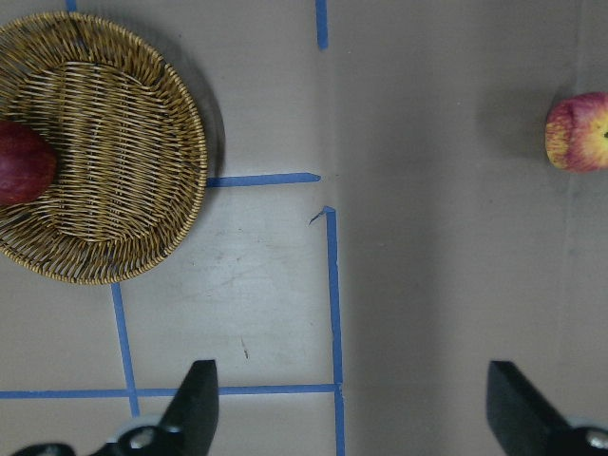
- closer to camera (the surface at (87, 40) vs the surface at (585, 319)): surface at (87, 40)
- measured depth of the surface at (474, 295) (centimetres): 46.1
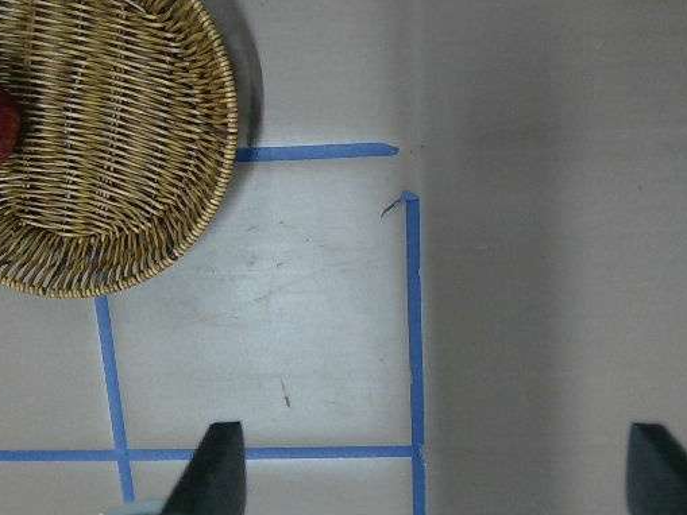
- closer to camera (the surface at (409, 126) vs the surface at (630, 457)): surface at (630, 457)
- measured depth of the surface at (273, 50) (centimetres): 42.5
